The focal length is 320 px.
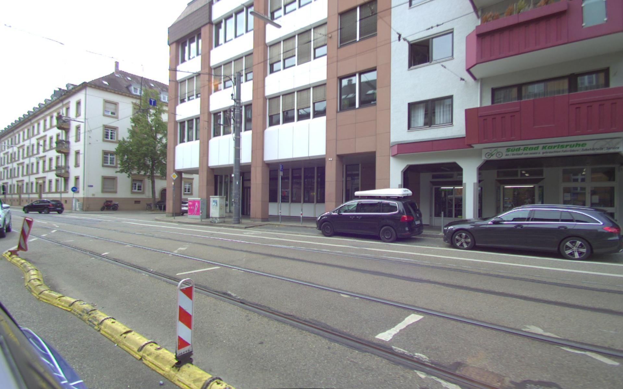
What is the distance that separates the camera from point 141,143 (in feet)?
125

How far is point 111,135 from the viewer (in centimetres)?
4454

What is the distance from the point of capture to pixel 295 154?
19010 mm

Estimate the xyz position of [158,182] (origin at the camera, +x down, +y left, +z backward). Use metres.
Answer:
(-1.46, 21.27, -46.32)

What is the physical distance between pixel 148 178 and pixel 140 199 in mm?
3034

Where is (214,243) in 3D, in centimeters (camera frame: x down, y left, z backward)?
(169, 319, -1124)

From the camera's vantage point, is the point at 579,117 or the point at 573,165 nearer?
the point at 579,117

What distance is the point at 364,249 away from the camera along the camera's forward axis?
10.3 metres

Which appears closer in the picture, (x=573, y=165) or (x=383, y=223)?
(x=383, y=223)

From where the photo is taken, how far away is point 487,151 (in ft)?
41.3

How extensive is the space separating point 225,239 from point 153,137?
33.2m

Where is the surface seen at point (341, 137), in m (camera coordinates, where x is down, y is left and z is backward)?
(-2.81, -1.84, -16.90)

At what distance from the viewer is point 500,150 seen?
40.4 feet

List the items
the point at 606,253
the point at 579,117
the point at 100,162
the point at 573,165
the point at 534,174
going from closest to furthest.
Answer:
1. the point at 606,253
2. the point at 579,117
3. the point at 573,165
4. the point at 534,174
5. the point at 100,162

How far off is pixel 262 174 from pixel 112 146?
31017mm

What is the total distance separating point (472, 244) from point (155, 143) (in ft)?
123

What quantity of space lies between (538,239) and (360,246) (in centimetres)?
517

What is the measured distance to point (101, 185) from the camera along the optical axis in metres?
40.7

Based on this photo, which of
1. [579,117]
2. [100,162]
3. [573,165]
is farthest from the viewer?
[100,162]

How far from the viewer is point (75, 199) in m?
41.5

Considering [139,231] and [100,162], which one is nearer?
[139,231]

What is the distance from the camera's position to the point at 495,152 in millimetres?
12411

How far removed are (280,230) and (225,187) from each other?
15.6 metres
